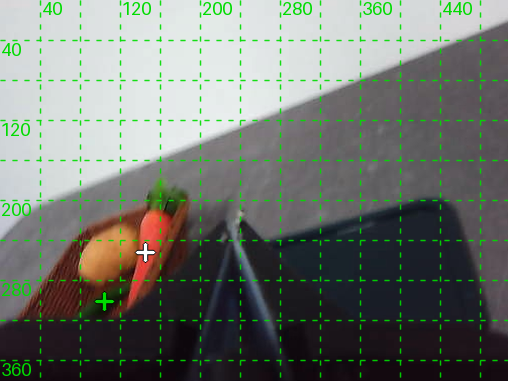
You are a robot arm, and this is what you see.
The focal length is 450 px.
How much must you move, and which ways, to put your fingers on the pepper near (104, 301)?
left by 14.6 cm, down by 28.2 cm and forward by 31.6 cm
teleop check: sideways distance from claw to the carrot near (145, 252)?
left by 9.6 cm
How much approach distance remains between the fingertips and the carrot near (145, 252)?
~32.6 cm
